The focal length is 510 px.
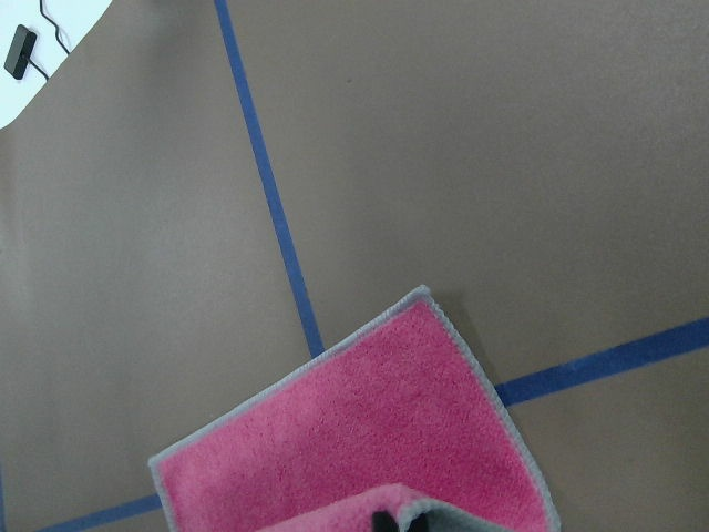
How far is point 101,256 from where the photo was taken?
0.420 m

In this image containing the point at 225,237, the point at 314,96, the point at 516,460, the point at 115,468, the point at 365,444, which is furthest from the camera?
the point at 115,468

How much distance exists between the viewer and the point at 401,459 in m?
0.253

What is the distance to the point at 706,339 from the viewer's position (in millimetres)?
192

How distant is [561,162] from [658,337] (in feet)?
0.274

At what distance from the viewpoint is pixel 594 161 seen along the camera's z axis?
220 mm

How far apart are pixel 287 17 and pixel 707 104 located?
24.3 cm

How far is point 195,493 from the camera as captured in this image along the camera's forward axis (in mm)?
331

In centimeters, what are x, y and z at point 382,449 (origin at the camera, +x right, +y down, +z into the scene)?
(1.4, 9.4, 25.9)

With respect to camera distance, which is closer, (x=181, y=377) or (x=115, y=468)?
(x=181, y=377)

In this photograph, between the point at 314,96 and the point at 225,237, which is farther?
the point at 225,237

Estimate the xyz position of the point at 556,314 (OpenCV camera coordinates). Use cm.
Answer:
(8.8, 2.2, 22.2)

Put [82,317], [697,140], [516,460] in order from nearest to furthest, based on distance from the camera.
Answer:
[697,140] → [516,460] → [82,317]

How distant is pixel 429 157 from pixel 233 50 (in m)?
0.179

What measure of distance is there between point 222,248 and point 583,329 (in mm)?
227

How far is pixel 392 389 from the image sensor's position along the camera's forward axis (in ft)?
0.854

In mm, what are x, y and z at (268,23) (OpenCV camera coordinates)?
(-57, -159, 337)

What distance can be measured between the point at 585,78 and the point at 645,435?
152 millimetres

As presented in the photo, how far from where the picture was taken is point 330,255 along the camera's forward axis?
292 mm

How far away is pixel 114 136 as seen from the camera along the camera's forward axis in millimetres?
426

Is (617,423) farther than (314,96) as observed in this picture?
No

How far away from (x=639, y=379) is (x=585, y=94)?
123 mm

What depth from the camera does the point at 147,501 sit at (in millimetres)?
358
